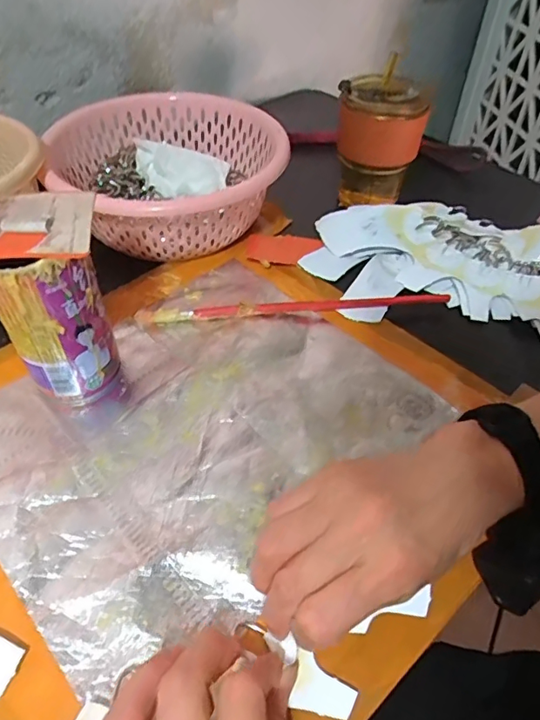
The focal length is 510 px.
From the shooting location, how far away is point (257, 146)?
530 mm

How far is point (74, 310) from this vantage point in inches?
12.70

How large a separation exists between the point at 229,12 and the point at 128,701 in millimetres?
691

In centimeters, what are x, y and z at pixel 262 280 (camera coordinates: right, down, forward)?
(-0.7, -7.5, 48.1)

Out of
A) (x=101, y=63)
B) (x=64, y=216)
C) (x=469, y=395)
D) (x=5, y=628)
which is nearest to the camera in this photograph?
(x=5, y=628)

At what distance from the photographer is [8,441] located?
0.348 m

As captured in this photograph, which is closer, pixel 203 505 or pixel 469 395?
pixel 203 505

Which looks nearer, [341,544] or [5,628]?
[341,544]

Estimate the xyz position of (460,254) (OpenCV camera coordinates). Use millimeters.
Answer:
(173, -95, 463)

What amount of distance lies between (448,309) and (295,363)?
154 millimetres

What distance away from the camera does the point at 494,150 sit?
2.627 ft

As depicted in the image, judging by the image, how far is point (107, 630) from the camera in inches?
10.70

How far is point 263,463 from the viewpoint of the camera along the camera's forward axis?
0.338 meters

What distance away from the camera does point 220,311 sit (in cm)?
43.1

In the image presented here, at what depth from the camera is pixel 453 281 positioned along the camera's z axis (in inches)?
17.90

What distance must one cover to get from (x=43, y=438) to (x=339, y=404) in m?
0.209

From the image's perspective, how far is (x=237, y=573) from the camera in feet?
0.961

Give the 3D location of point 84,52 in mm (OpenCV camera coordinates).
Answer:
(-198, -329, 547)

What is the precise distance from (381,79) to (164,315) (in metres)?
0.304

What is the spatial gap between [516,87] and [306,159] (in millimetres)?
313

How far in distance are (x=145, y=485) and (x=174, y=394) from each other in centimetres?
7.1

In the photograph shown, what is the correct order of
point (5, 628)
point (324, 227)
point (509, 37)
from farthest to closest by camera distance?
point (509, 37), point (324, 227), point (5, 628)

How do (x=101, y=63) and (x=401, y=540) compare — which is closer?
(x=401, y=540)
